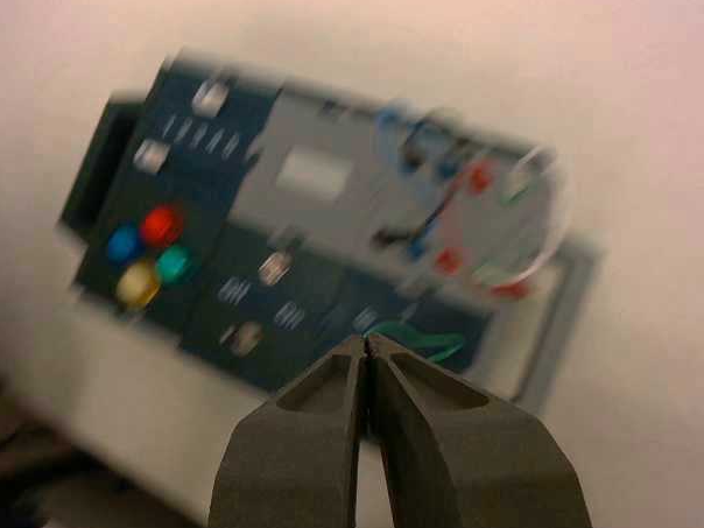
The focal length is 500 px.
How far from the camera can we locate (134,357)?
0.470 metres

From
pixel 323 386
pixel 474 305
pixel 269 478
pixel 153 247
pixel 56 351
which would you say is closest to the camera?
pixel 269 478

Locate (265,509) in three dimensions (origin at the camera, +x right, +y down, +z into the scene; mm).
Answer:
(-12, 34, 69)

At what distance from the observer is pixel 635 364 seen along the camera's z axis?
364 mm

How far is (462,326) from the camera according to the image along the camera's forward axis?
0.312m

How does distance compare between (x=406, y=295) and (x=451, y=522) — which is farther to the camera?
(x=406, y=295)

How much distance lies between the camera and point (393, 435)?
0.364 ft

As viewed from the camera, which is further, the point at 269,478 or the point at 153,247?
the point at 153,247

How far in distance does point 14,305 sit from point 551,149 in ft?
1.792

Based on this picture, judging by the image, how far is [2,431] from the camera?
0.499 metres

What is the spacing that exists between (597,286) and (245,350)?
0.868ft

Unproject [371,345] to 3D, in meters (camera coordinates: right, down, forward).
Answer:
(0.005, 0.022, 0.132)

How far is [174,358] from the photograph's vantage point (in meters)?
0.459

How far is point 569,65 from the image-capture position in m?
0.399

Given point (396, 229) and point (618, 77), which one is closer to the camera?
point (396, 229)

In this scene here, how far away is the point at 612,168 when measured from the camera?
382 millimetres

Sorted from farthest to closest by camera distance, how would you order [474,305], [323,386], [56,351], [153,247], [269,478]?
[56,351], [153,247], [474,305], [323,386], [269,478]

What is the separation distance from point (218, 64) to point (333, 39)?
0.118m

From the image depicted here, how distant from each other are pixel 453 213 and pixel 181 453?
327 mm

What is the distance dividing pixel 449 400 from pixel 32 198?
1.870ft

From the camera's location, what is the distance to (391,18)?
44.1 centimetres

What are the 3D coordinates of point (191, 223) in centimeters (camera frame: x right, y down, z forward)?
(-12.0, -3.1, 36.8)

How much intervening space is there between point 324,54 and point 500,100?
16.5cm
